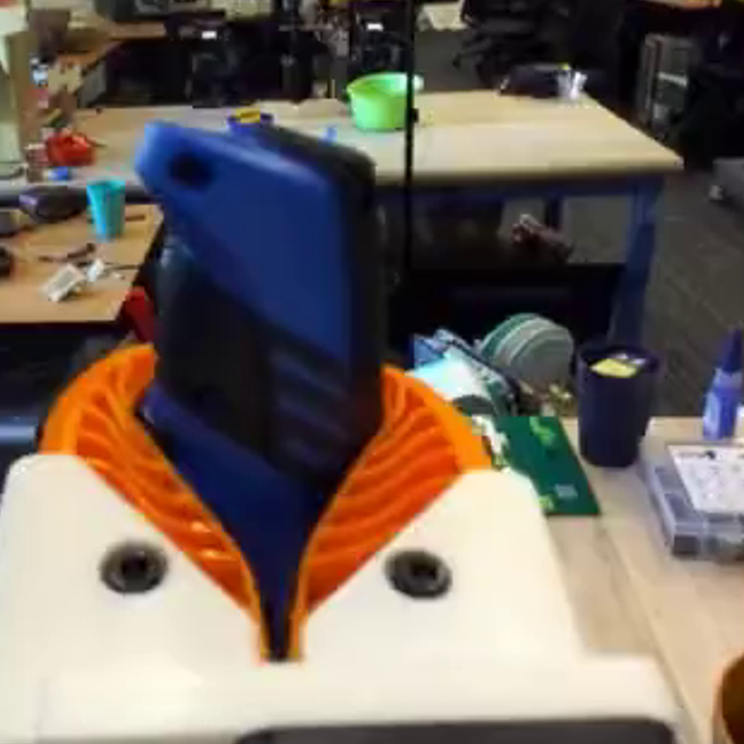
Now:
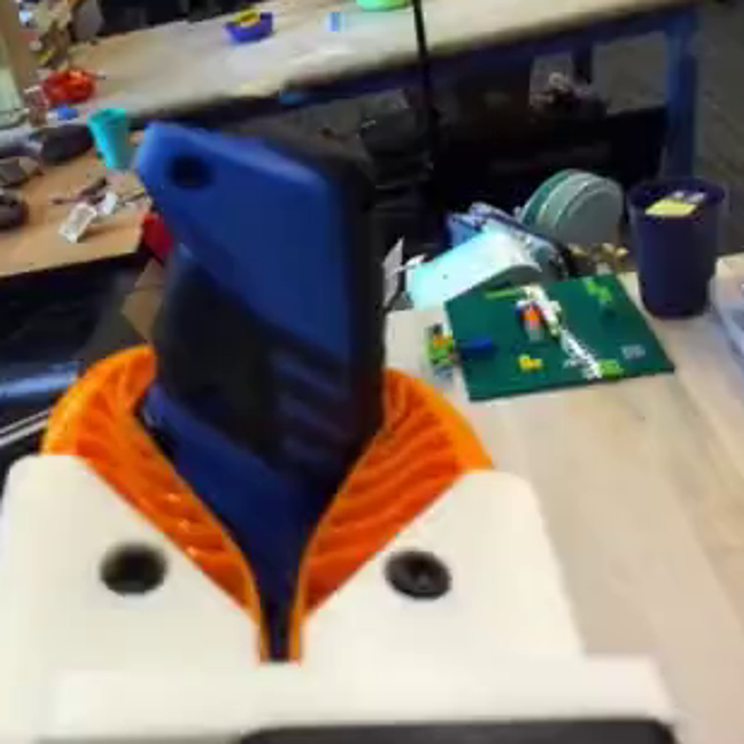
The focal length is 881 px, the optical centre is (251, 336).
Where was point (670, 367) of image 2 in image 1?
[596, 511]
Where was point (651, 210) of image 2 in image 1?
[596, 367]
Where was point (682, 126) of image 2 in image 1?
[635, 288]
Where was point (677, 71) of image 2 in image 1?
[637, 234]
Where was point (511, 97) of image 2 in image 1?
[482, 231]
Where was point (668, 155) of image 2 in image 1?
[618, 316]
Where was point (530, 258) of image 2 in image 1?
[484, 390]
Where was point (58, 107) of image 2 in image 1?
[57, 167]
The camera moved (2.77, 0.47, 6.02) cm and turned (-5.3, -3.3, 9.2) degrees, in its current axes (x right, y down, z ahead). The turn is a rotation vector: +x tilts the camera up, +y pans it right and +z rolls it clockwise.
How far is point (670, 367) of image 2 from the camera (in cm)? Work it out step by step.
Same point in image 1: (596, 511)
Lens distortion: small
Corrected for the turn = (596, 511) rotated by (5.3, 3.3, -9.2) degrees = (669, 369)
Disparity in y = 369 - 367 = 2 px, too small to triangulate
Estimated depth ≈ 69.2 cm
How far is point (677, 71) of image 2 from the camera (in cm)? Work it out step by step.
Same point in image 1: (637, 234)
Lens distortion: small
Corrected for the turn = (637, 234) rotated by (5.3, 3.3, -9.2) degrees = (678, 79)
Disparity in y = 79 - 71 = 8 px, too small to triangulate
Estimated depth ≈ 208.6 cm
